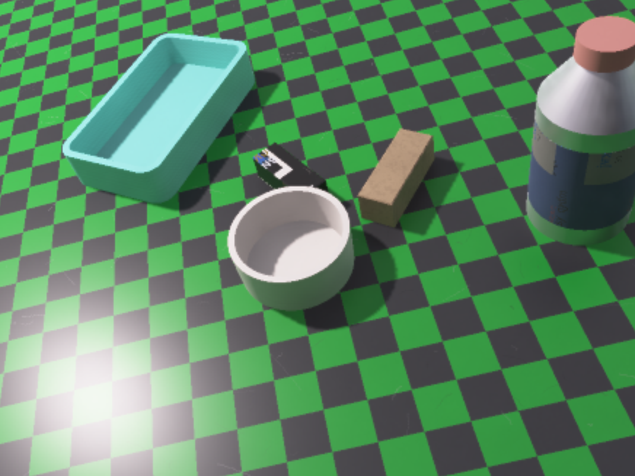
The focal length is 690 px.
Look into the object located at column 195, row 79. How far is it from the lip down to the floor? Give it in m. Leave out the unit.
0.029
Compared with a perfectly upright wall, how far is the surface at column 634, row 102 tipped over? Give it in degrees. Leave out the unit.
34
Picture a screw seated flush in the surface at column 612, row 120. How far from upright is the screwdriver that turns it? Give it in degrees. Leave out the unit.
56
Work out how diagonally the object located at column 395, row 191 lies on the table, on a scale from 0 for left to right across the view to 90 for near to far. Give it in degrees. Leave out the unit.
62
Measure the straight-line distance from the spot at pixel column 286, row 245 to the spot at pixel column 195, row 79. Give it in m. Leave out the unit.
0.220
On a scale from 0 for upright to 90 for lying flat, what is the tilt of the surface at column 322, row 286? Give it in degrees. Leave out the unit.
2
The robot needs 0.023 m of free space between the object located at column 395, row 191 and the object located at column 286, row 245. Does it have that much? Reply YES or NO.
NO
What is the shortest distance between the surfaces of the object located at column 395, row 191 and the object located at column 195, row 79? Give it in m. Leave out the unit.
0.150
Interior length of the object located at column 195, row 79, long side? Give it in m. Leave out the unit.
0.152
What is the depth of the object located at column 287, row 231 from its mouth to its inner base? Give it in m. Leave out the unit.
0.030
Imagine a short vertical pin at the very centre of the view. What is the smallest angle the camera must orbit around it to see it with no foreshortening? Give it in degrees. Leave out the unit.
50
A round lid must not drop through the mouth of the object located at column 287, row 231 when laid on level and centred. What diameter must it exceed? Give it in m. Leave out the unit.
0.072
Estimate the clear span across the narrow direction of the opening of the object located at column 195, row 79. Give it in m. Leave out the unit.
0.085
